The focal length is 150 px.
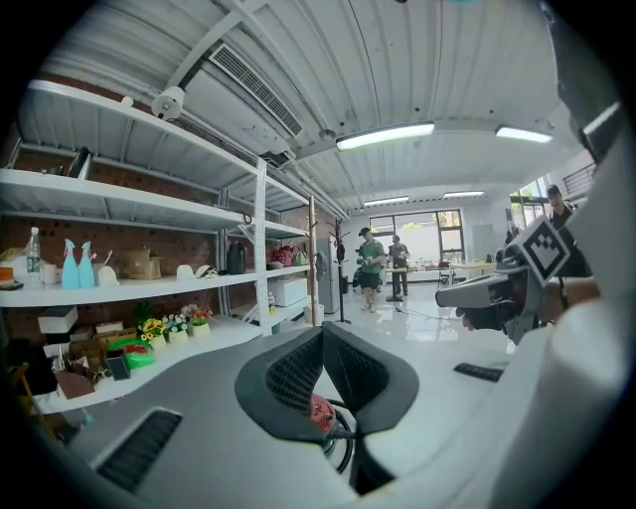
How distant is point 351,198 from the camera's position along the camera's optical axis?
4447mm

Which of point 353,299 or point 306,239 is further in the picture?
point 353,299

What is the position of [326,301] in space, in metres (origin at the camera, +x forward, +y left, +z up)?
(2.786, -0.096, -0.886)

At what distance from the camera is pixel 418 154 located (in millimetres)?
2213

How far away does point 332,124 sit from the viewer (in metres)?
1.64

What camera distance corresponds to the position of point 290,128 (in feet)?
4.56

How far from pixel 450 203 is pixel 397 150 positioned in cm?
429.4

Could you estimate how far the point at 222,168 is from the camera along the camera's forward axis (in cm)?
95.9

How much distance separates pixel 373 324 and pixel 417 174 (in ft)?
11.23

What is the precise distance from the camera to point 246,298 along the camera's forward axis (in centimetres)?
169.1

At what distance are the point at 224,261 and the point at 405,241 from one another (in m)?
5.72

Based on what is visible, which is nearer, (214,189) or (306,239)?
(214,189)

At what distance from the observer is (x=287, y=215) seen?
102.87 inches

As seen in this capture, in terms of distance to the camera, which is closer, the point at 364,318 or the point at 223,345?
the point at 223,345

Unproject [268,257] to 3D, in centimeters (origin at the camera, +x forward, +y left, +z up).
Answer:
(208.1, 75.4, -3.7)

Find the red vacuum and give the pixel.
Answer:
(320, 413)

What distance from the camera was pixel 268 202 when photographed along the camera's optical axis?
1.81 meters

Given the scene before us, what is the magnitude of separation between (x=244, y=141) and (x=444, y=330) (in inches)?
144.47
